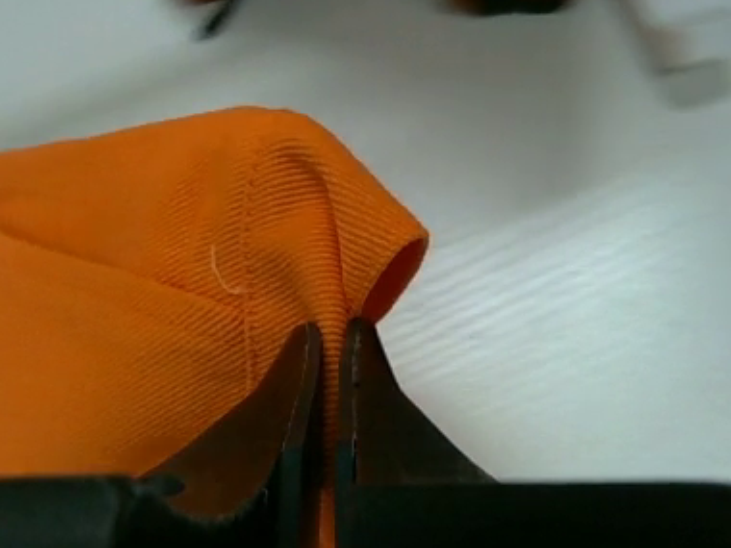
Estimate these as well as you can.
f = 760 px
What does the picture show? A dark two-fingered gripper is at the edge of a ribbed orange cloth on a pale surface, with a few blurry objects at the top.
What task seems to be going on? The gripper seems to be grasping or handling a piece of cloth.
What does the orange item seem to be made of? It seems to be made of ribbed woven or knit fabric.
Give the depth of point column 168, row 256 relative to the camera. around 19.3cm
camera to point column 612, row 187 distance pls around 29.4cm
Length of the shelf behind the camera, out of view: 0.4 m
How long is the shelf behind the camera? The shelf behind the camera is 0.4 m long.
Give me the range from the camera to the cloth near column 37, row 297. around 21.8cm
